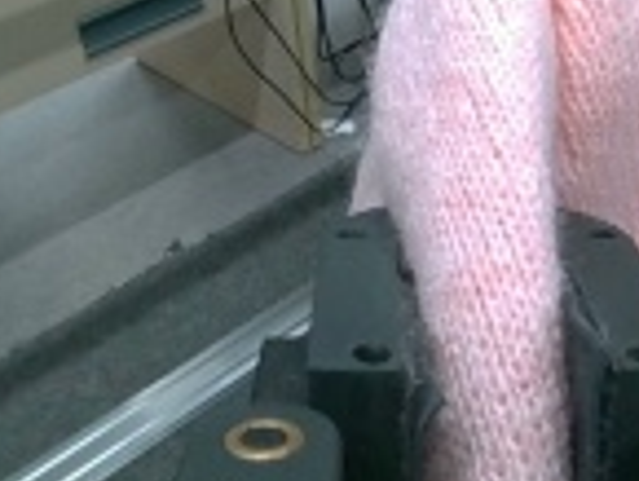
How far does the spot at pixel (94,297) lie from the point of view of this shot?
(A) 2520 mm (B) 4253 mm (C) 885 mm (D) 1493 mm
(D)
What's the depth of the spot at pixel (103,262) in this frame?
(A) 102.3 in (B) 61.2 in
(B)
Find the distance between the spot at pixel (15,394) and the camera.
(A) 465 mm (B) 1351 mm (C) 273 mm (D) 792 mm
(B)
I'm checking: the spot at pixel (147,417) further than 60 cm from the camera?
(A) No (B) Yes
(B)
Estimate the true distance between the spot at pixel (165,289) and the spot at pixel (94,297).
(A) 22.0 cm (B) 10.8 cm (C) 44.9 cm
(B)
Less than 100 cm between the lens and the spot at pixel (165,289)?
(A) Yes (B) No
(B)
